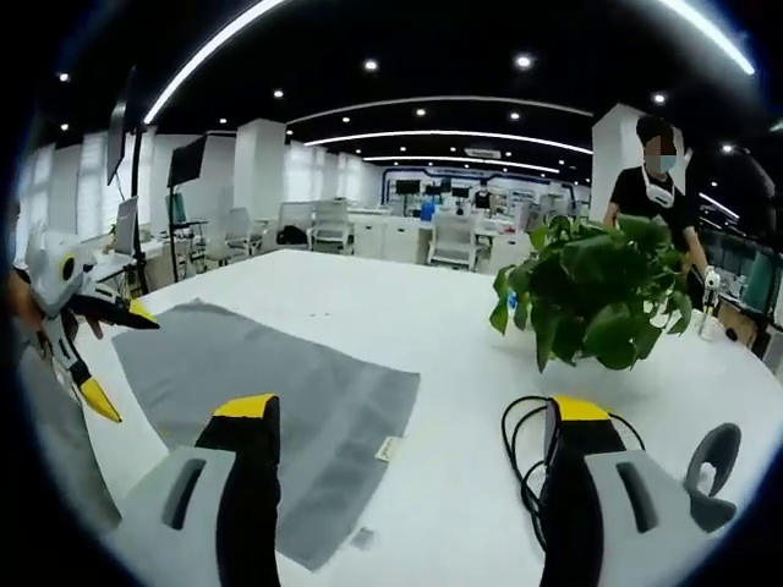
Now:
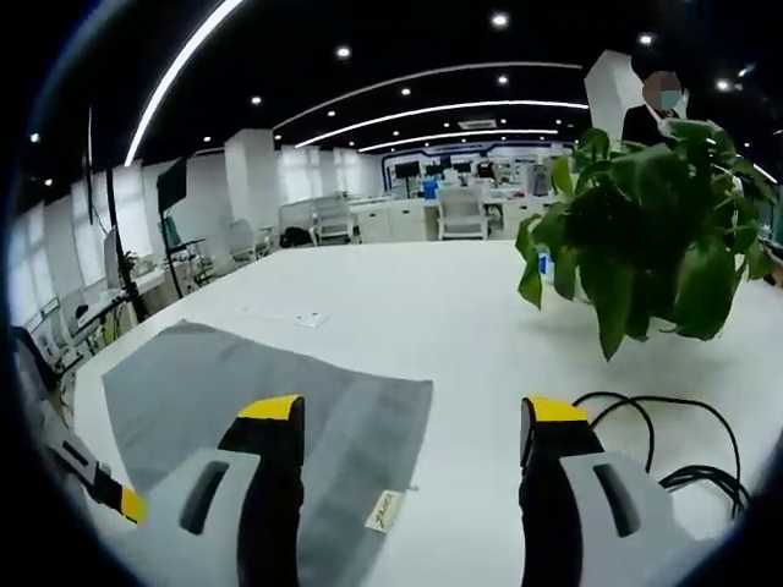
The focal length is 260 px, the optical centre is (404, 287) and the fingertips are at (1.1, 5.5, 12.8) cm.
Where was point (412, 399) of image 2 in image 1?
[406, 383]
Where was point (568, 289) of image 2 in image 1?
[522, 323]
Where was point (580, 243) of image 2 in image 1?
[539, 293]
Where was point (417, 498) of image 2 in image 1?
[409, 442]
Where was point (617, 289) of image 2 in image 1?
[550, 327]
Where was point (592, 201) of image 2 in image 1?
[552, 265]
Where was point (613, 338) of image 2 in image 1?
[543, 359]
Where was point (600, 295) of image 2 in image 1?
[541, 330]
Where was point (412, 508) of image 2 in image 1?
[405, 448]
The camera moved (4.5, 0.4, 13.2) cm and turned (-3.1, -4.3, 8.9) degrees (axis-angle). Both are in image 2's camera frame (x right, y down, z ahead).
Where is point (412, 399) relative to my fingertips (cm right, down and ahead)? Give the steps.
Match in image 1: (406, 383)
Lens distortion: small
Without the rotation = (406, 383) rotated by (3.1, 4.3, -8.9) degrees = (439, 365)
Parallax in y = 365 − 399 = -34 px
Pixels from centre = 365 − 287 = 78 px
Depth = (focal length × move down − pixels from centre × move ahead) / parallax = (260 × 0.4 − 78 × 13.2) / (-34) = (104 − 1029.6) / (-34) = -925.6 / (-34) = 27.2 cm
Right of the camera ≈ 0.9 cm
Down from the camera ≈ 12.6 cm
Offset = (right, down, depth) − fingertips = (0.9, 12.6, 27.2) − (1.1, 5.5, 12.8) = (-0.2, 7.1, 14.4) cm
Would the fingertips close on that exact spot? no
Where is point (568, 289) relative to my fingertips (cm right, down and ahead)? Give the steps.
Match in image 1: (522, 323)
Lens distortion: too large to triangulate
Depth by eye ≈ 24.3 cm
Right of the camera ≈ 17.9 cm
Down from the camera ≈ 0.2 cm
Offset = (right, down, depth) − fingertips = (17.9, 0.2, 24.3) − (1.1, 5.5, 12.8) = (16.8, -5.3, 11.5) cm
Would the fingertips close on that exact spot? no
